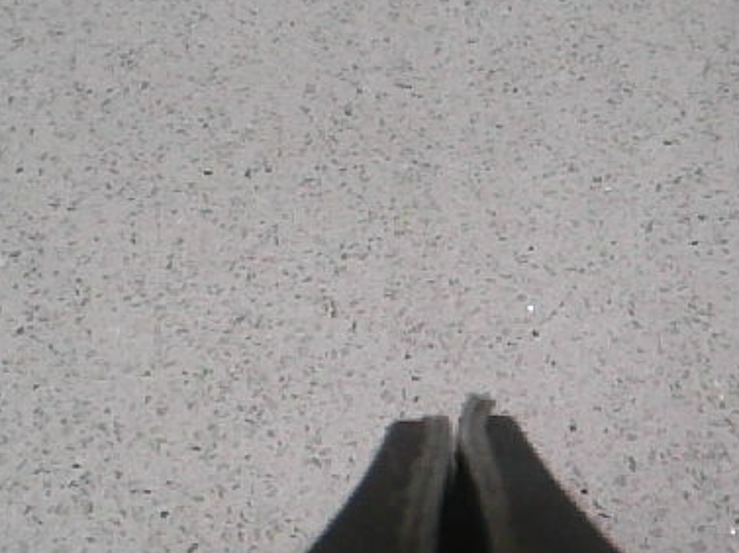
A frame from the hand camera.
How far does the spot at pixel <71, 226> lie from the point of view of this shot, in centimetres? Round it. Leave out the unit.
33
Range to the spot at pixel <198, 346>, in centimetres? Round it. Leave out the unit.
31
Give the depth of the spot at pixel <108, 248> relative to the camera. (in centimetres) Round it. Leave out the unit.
33
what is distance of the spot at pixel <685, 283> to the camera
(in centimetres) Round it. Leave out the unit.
31
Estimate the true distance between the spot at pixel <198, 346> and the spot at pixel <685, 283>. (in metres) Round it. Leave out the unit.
0.16
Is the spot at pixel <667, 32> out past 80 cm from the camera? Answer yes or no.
no
